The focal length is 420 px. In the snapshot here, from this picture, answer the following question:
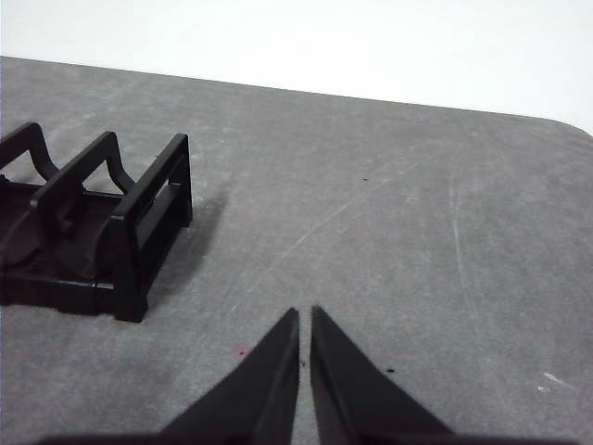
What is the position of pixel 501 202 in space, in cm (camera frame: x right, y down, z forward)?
(20.9, -2.0, 44.4)

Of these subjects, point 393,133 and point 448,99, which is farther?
point 448,99

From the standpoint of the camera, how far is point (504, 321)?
0.296m

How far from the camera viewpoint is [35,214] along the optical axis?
9.06 inches

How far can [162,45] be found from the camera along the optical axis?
26.25 inches

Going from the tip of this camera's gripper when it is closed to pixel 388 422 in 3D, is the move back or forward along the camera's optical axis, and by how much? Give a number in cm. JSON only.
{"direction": "back", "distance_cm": 5.5}

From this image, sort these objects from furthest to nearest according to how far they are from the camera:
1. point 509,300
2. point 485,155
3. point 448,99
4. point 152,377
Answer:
point 448,99, point 485,155, point 509,300, point 152,377

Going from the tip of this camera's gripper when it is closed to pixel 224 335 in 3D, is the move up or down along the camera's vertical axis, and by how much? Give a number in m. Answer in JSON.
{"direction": "down", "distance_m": 0.042}

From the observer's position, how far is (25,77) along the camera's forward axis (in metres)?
0.613

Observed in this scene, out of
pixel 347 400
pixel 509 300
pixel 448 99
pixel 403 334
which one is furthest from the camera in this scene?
pixel 448 99

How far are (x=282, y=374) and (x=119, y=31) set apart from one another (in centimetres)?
71.8

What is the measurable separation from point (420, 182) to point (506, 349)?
0.750 feet

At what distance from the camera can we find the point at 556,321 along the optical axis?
30.2 centimetres

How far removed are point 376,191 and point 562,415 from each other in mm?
255

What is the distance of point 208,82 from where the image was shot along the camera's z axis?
0.682 metres

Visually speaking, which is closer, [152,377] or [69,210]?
[152,377]

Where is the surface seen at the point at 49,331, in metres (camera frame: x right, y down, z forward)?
(-0.152, 0.066, 0.250)

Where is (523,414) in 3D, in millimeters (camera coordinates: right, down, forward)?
(124, 109, 236)

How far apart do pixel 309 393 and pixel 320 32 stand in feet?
1.854

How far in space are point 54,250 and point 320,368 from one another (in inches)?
8.06

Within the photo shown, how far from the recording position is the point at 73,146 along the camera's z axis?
44.9 centimetres

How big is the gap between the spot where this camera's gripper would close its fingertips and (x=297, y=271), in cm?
19.6

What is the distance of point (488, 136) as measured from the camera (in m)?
0.607

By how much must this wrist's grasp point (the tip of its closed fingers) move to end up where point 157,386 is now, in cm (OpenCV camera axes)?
(-8.1, 6.0, 10.5)

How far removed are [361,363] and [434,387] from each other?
18.3 cm

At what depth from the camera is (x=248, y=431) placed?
67mm

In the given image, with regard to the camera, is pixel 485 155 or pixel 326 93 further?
pixel 326 93
